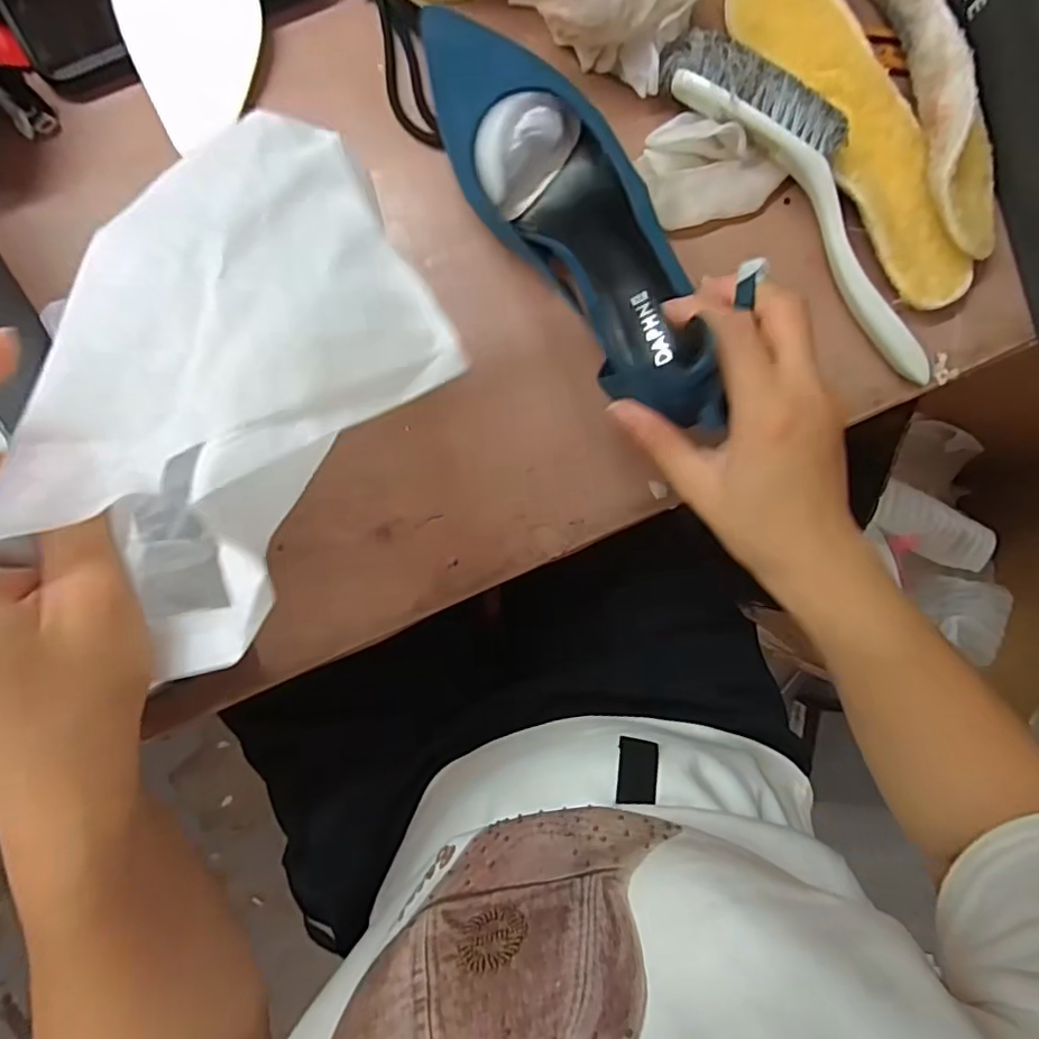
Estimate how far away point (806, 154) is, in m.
0.34
